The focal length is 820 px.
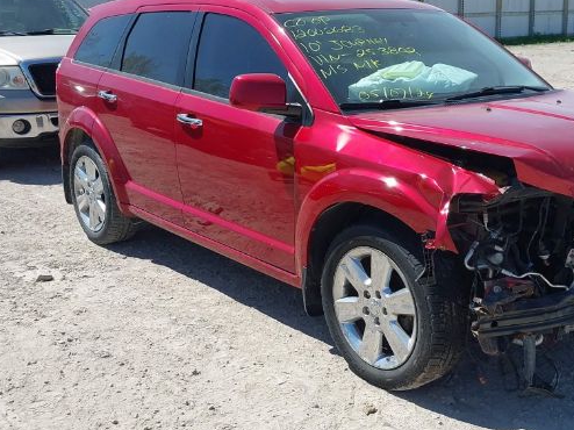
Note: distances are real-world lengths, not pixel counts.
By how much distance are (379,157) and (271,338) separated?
144cm

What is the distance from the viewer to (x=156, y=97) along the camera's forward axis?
526cm

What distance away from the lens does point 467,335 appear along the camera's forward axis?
3.62 m

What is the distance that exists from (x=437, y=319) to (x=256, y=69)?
1.80 m

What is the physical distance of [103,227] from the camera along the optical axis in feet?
20.6

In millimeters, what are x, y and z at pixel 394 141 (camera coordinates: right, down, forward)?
(488, -335, 3671)

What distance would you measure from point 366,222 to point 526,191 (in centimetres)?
79

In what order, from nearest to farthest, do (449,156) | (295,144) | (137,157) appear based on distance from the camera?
1. (449,156)
2. (295,144)
3. (137,157)

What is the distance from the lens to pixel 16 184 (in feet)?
28.8

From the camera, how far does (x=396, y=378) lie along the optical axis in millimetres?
3769

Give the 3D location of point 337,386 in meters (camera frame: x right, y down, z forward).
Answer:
(0.25, 0.84, 4.01)

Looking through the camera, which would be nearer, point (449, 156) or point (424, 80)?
point (449, 156)

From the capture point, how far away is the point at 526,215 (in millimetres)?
3548

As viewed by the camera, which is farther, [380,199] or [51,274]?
[51,274]

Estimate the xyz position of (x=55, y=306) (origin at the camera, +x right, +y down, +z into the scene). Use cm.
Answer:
(-144, 57, 527)

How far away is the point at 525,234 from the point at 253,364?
160 centimetres

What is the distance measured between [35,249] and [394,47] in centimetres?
340

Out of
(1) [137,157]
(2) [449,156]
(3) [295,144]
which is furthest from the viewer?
(1) [137,157]

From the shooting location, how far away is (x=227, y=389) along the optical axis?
4.05m

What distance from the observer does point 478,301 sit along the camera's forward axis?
336 cm

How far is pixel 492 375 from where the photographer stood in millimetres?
3996

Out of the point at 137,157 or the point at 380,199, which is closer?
the point at 380,199

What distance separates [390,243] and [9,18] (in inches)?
311
